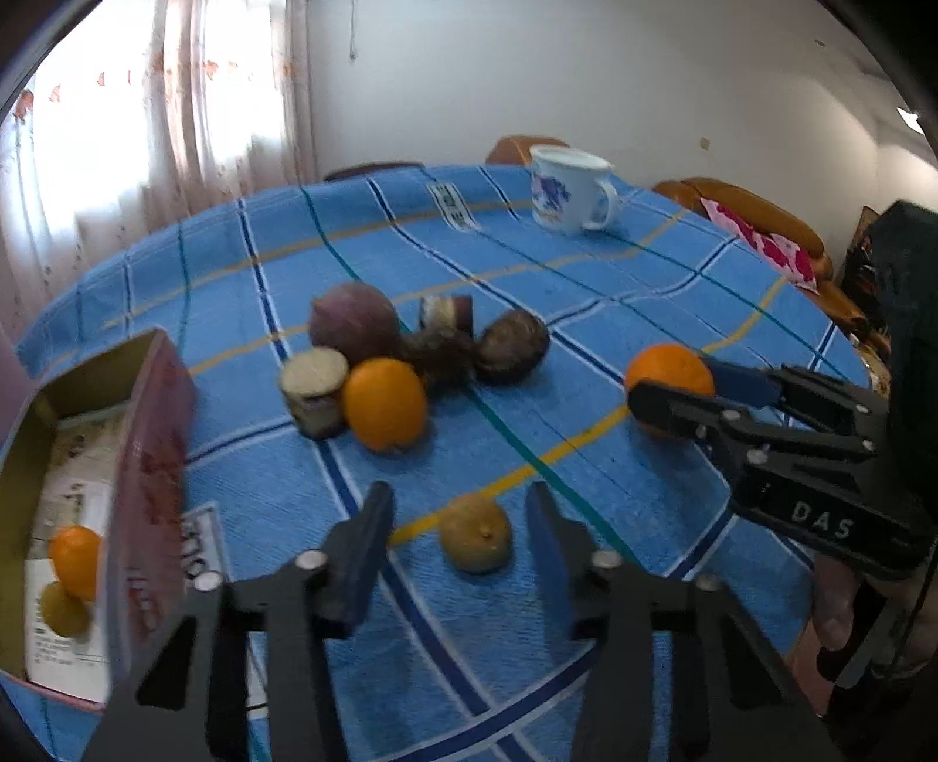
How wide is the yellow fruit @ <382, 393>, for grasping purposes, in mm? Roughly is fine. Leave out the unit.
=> 35
